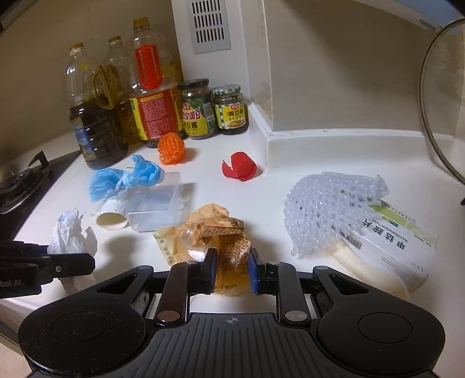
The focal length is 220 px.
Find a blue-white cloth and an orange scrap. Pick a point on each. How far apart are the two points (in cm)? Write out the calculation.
Blue-white cloth: at (109, 181), depth ≈ 25.4 cm
Orange scrap: at (171, 150), depth ≈ 35.3 cm
Difference across the image ≈ 8.6 cm
Depth difference = 35.3 − 25.4 = 9.9 cm
Total distance = √(difference across the image² + depth difference²) = √(8.6² + 9.9²) = 13.1 cm
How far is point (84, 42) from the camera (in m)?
0.417
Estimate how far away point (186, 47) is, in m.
0.381
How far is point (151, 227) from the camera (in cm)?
25.0
